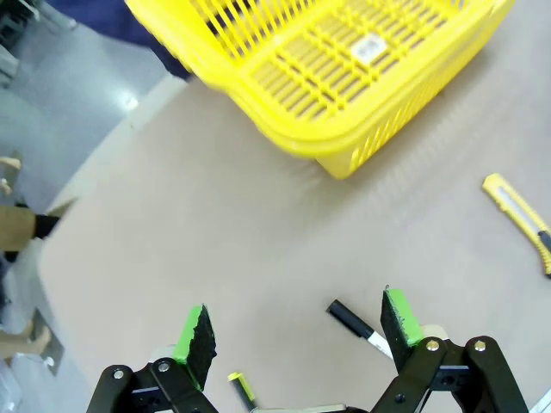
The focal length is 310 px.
1. Estimate the true distance between the small white label at pixel (370,47) and the spot at (60,111). In centimetres, please.
237 centimetres
2. What's the distance from my viewpoint to the small white label at pixel (370,47)? In centimetres, please.
32 centimetres
3. Find the distance between the spot at (96,333) and the camera. In centimetres, please.
36 centimetres
4. How much deeper does the spot at (17,216) sit in the image than the spot at (126,258)? In centimetres, please.
81 centimetres
5. Which one's nearer, the spot at (406,139) or the spot at (60,111)?
the spot at (406,139)
6. I'd like to know the distance between the spot at (96,333) and the spot at (129,223). In centimetres, please.
17 centimetres
